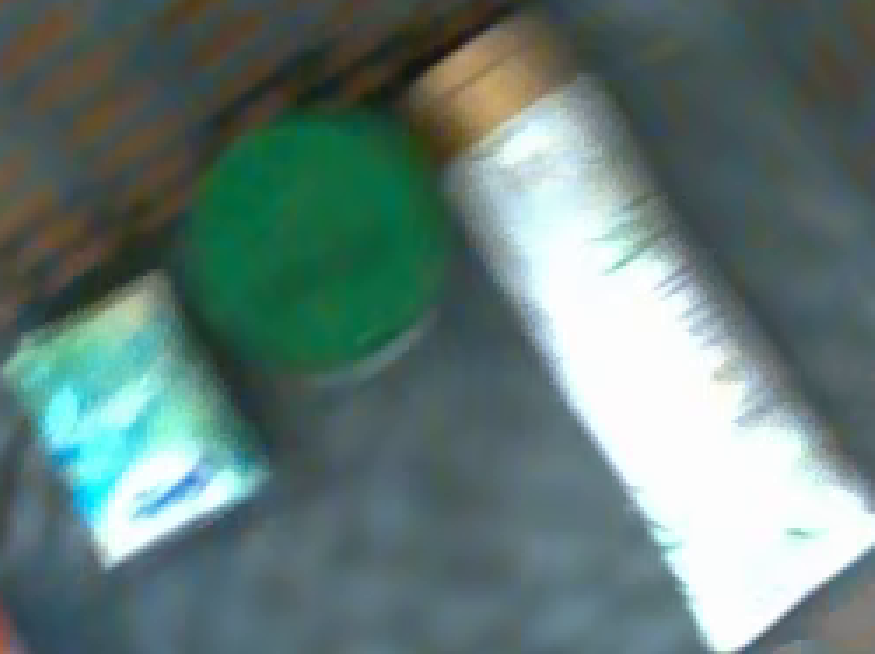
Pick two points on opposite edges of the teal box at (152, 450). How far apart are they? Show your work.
True size ≈ 7.6 cm
Edge pixels: (84, 314), (191, 527)
Apparent size = √((191 - 84)² + (527 - 314)²) = 238 px
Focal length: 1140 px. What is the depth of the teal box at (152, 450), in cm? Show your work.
Depth = focal length · true size / apparent size = 1140 · 7.6 / 238 = 36.4 cm
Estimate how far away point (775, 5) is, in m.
0.374
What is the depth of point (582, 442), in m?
0.394
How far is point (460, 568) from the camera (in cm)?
38.8
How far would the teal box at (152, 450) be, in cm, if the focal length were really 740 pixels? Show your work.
Depth = focal length · true size / apparent size = 740 · 7.6 / 238 = 23.6 cm
